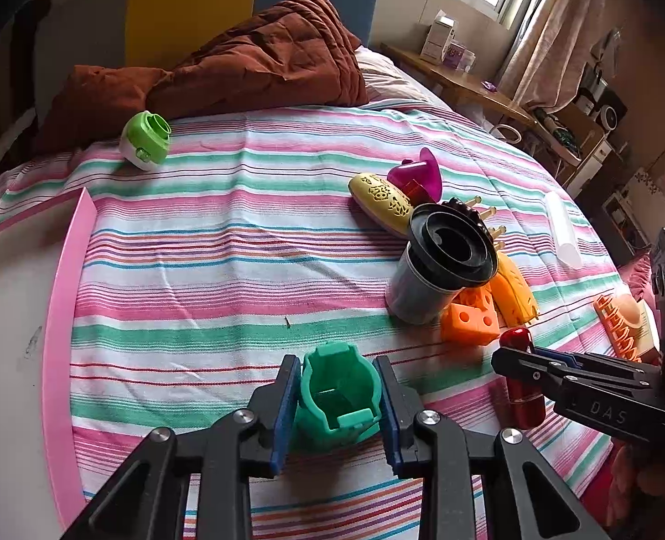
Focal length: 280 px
1. Which one is closer to the lens, the striped bedspread located at (227, 262) or the surface at (241, 365), in this image?
the surface at (241, 365)
2. What's the camera depth reading for the surface at (401, 268)?
6.6 inches
3. Which one's further back, the surface at (414, 276) or the surface at (316, 229)?
the surface at (316, 229)
4. the depth at the surface at (330, 137)?
11.9 inches
5. The surface at (124, 304) — depth?
5.6 inches
